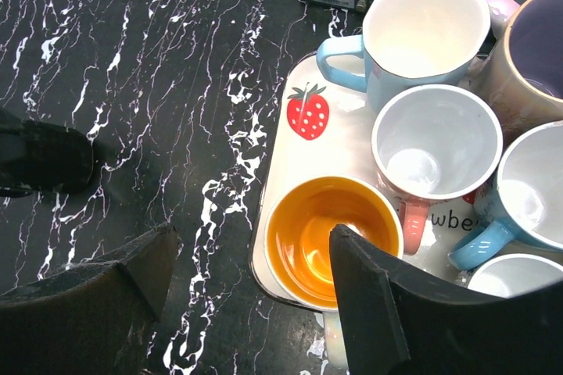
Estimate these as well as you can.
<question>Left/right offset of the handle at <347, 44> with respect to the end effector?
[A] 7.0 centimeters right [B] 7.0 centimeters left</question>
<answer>A</answer>
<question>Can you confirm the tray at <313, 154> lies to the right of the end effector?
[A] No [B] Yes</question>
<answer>B</answer>
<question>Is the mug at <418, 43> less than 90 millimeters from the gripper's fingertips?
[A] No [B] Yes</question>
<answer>A</answer>
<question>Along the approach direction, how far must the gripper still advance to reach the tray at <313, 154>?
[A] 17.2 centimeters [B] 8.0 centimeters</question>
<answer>A</answer>
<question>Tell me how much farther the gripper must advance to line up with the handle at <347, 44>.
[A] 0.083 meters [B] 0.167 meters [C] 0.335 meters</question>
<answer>B</answer>
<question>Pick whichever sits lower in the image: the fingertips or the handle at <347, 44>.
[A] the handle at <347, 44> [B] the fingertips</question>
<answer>B</answer>
